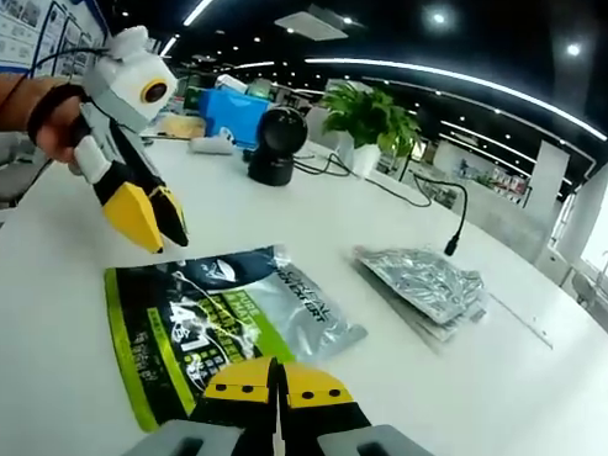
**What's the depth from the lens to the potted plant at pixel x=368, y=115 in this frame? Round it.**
approx. 30 in

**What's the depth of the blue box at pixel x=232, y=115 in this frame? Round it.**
approx. 25 in

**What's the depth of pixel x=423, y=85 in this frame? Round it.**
approx. 172 in

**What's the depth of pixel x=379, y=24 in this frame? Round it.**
approx. 110 in

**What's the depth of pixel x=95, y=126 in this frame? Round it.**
approx. 5 in

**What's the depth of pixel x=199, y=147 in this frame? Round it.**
approx. 20 in

